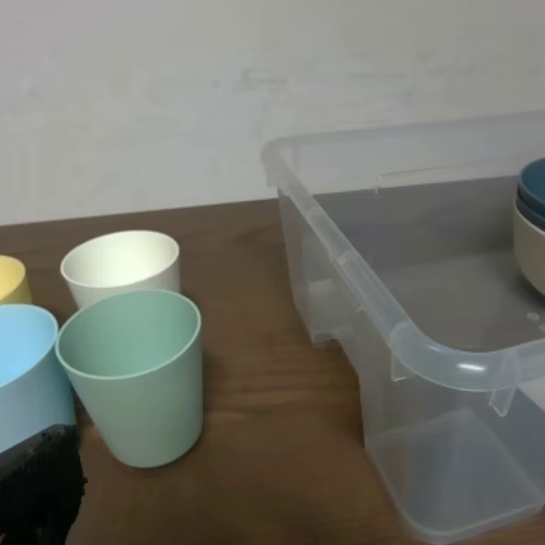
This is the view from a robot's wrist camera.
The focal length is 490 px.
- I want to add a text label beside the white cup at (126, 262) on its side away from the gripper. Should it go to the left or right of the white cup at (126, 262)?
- left
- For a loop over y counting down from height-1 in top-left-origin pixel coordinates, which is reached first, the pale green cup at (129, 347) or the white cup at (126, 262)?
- the pale green cup
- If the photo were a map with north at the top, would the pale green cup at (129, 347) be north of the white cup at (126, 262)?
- no
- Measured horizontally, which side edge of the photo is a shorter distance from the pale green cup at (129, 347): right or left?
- left
